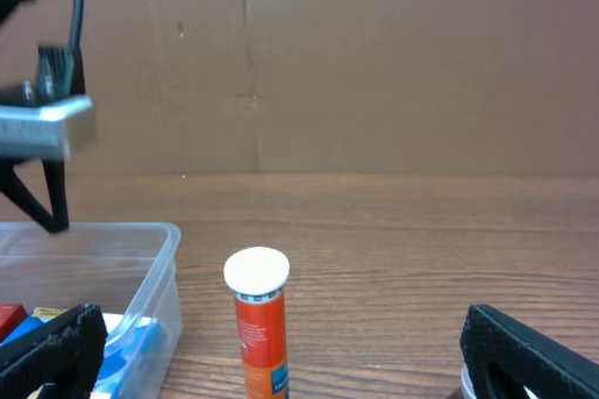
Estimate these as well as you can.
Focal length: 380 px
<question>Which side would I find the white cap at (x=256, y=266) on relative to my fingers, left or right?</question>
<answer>left</answer>
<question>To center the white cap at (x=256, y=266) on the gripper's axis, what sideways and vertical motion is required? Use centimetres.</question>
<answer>1.2 centimetres to the left / 4.9 centimetres down</answer>
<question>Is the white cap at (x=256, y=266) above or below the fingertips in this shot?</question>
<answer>above</answer>
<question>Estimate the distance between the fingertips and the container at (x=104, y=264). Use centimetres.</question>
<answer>about 29.2 centimetres</answer>
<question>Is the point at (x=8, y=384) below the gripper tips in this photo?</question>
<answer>yes</answer>
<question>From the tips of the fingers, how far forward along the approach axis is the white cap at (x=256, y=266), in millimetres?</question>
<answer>about 92 millimetres</answer>
